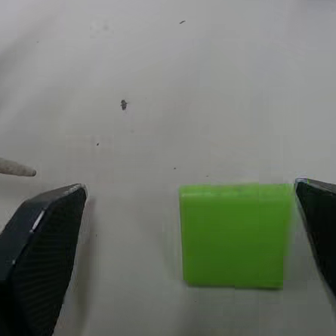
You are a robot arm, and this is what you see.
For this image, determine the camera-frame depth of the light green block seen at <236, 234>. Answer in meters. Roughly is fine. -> 0.08 m
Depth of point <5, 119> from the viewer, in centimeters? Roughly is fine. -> 14 cm
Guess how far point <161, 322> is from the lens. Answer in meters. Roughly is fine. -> 0.08 m
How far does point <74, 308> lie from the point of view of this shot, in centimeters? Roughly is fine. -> 9 cm
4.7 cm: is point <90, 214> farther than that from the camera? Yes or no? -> Yes
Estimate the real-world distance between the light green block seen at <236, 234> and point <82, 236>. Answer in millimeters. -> 52 mm
